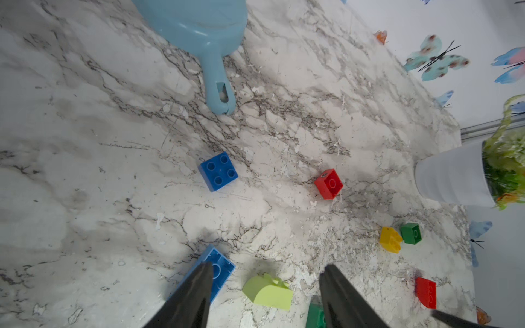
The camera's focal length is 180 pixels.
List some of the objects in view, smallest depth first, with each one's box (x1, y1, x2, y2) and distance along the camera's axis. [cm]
blue toy block: [177, 245, 236, 303], 18.9 cm
green toy block: [242, 273, 293, 311], 19.3 cm
blue toy block: [198, 152, 238, 192], 19.9 cm
blue dustpan: [132, 0, 247, 115], 21.2 cm
red toy block: [314, 169, 343, 200], 27.4 cm
yellow toy block: [380, 227, 403, 253], 32.9 cm
red toy block: [416, 277, 436, 309], 36.1 cm
green toy block: [401, 223, 422, 244], 36.1 cm
white flower pot: [415, 142, 495, 207], 36.9 cm

